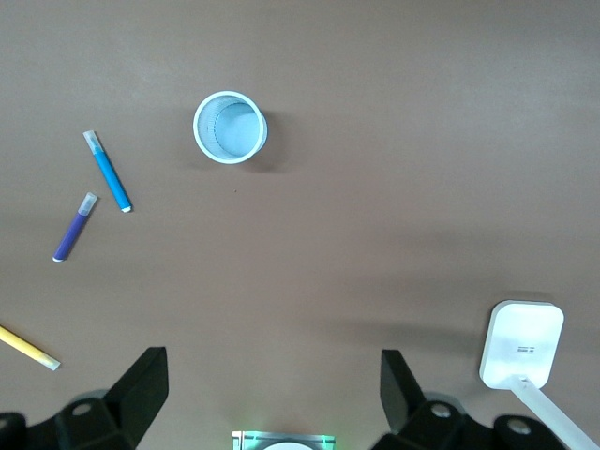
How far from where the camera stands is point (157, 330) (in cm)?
63.5

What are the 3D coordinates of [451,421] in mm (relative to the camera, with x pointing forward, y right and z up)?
(100, 41, -54)

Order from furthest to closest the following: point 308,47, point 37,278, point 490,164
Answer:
point 37,278 > point 490,164 > point 308,47

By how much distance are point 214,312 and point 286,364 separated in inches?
6.29

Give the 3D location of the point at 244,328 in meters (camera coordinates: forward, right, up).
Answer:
(0.634, -0.101, -0.179)

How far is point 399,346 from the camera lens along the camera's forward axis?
25.31 inches

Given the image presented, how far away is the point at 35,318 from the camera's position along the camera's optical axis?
24.77 inches

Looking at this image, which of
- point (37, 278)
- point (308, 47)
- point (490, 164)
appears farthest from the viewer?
point (37, 278)

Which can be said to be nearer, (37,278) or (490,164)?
(490,164)

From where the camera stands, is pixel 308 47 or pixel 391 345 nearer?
pixel 308 47

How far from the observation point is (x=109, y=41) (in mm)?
526

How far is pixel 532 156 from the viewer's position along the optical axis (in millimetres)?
565

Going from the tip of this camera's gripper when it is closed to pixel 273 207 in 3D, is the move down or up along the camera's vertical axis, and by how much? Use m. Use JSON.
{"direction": "up", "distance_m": 0.090}

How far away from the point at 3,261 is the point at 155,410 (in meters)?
0.645

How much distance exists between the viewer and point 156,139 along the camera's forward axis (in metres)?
0.559

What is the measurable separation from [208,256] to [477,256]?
0.449 meters

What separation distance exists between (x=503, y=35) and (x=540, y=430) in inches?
23.31

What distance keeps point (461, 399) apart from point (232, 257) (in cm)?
49.9

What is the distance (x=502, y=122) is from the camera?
55.3 centimetres

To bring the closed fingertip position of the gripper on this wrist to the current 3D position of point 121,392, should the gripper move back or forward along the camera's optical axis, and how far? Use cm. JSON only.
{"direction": "back", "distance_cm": 4.8}

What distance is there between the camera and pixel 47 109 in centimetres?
54.8

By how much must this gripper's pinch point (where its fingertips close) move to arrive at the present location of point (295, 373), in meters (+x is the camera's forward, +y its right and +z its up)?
(0.491, -0.001, -0.207)

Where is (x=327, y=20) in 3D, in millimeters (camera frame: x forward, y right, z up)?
(520, 37, 298)

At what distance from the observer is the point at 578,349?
64.5cm

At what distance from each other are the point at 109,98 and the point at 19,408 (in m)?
0.596

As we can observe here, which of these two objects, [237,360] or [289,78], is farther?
[237,360]

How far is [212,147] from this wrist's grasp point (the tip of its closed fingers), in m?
0.392
